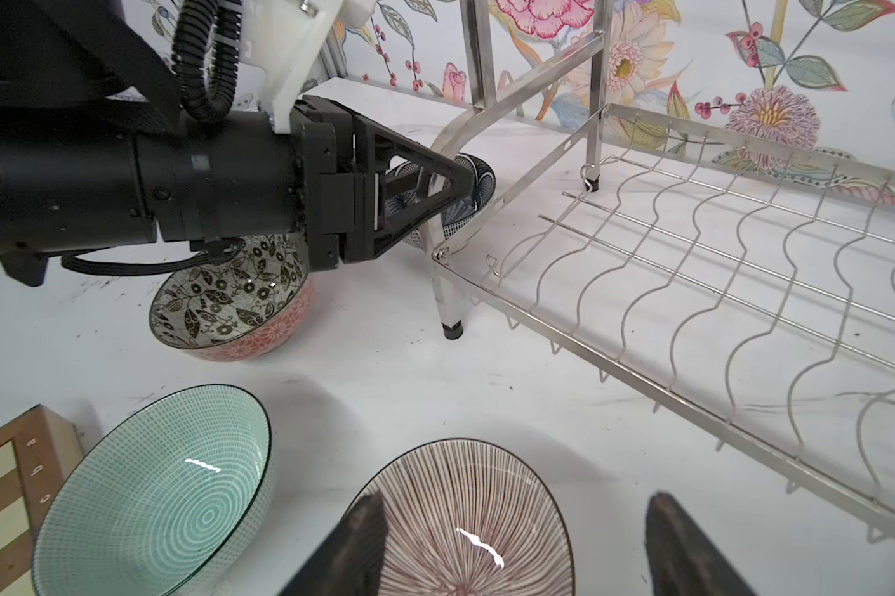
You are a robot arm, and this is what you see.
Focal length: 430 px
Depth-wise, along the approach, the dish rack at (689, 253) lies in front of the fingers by 29 cm.
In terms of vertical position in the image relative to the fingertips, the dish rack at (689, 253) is further up.
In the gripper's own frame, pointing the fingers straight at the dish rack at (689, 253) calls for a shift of 17 cm right and 7 cm down.
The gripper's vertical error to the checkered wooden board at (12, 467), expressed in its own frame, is 14 cm down.
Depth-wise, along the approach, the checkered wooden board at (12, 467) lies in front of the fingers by 13 cm.
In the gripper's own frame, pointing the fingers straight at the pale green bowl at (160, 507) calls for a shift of 21 cm left and 15 cm down.
